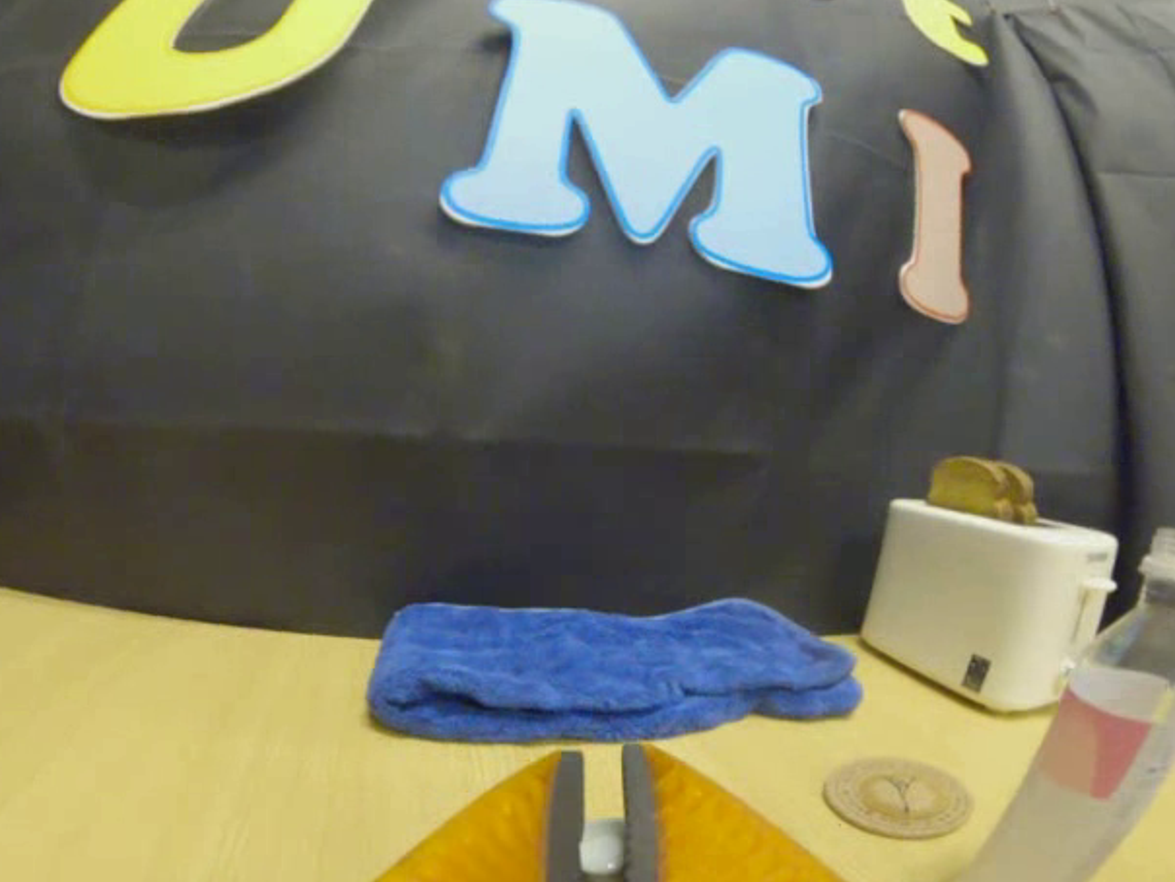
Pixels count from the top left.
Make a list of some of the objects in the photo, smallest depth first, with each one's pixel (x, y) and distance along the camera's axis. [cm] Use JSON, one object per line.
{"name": "round wooden coaster", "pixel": [892, 797], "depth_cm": 28.8}
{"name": "blue towel", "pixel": [443, 671], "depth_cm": 35.9}
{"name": "white toaster", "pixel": [995, 612], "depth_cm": 41.3}

